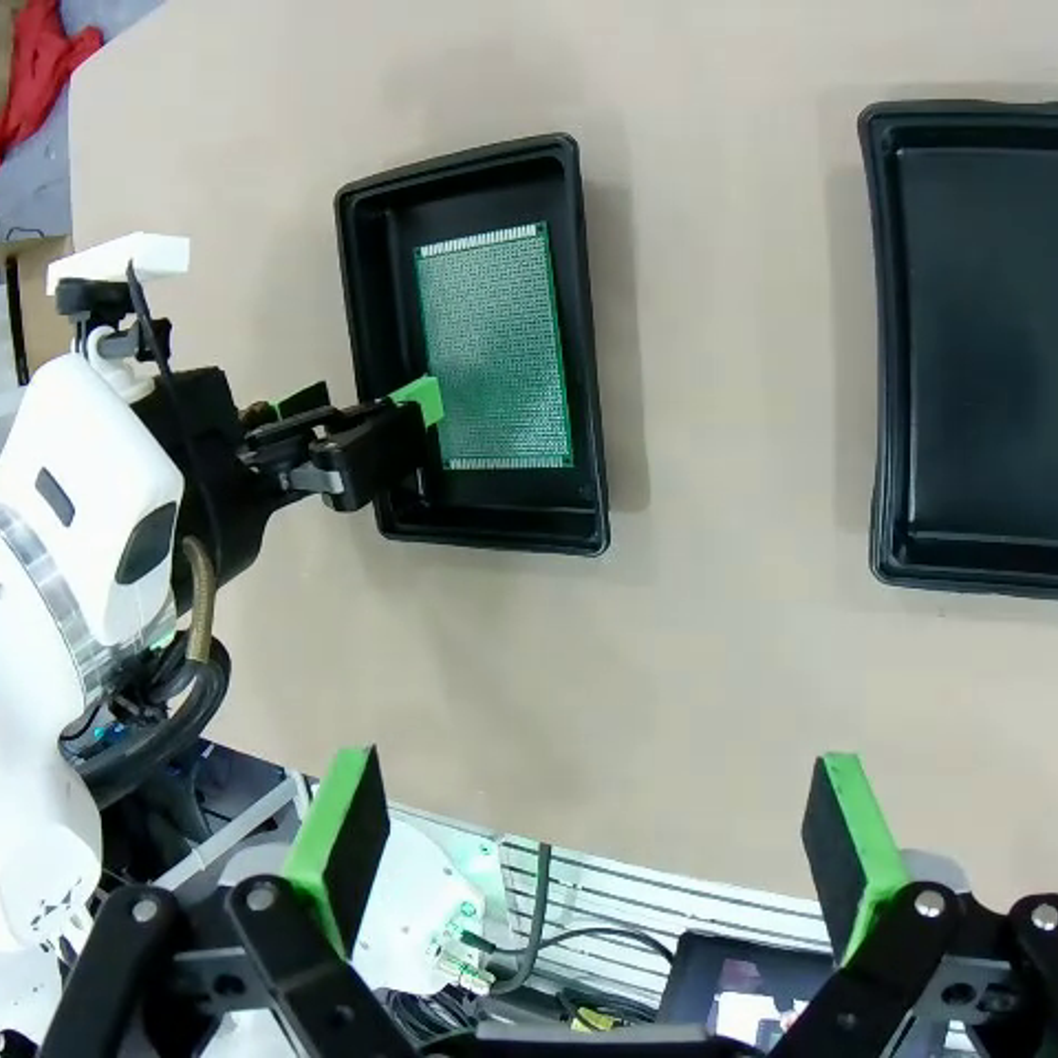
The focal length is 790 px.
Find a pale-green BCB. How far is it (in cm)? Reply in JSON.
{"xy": [494, 349], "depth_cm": 38.4}
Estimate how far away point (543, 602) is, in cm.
42.1
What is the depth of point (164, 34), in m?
0.42
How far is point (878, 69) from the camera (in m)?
0.27
